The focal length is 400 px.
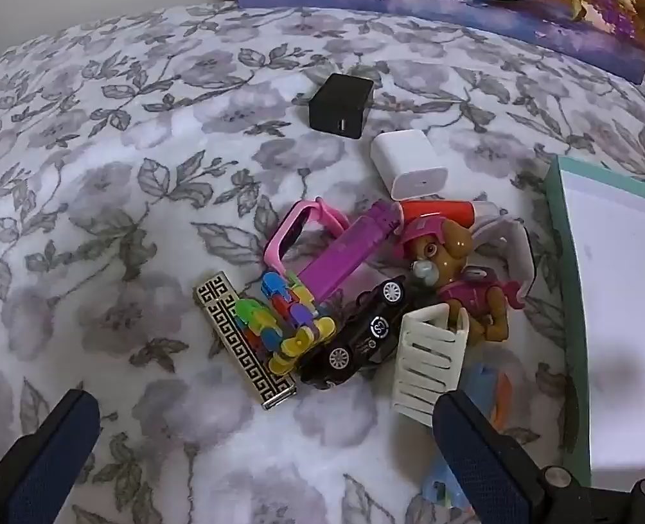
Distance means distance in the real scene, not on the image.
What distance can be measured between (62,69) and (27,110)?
89 mm

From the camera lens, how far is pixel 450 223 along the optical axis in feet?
0.669

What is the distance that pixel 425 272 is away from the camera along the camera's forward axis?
201 millimetres

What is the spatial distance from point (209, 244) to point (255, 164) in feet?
0.247

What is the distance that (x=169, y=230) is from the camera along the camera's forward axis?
0.253 metres

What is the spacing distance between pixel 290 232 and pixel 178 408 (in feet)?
0.394

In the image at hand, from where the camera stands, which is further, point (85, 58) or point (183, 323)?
point (85, 58)

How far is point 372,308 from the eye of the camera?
19.2 centimetres

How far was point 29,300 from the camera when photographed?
0.729ft

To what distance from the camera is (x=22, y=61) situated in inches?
17.43

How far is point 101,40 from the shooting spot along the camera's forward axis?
0.434 metres

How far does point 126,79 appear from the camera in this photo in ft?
1.189

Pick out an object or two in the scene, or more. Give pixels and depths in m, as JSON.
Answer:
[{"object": "coloured plastic links", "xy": [285, 321], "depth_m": 0.180}]

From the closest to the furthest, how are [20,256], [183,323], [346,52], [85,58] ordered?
1. [183,323]
2. [20,256]
3. [346,52]
4. [85,58]

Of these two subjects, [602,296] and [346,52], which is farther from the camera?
[346,52]

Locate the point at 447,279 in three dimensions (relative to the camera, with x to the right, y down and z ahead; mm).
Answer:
(66, 8, 199)

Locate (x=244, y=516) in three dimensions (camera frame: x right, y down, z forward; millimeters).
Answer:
(-34, 125, 163)

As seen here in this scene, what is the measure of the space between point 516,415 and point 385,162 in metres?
0.177
